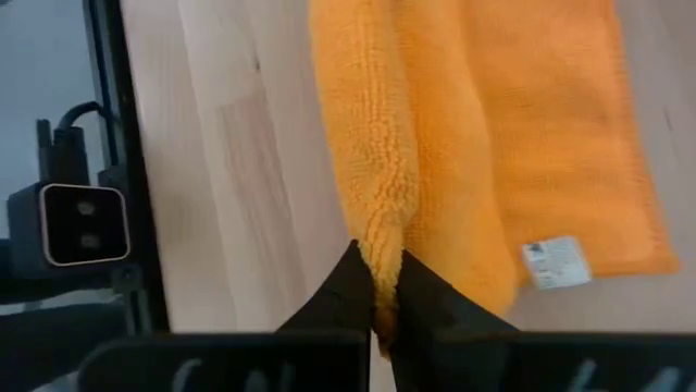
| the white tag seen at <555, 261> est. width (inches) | 1 |
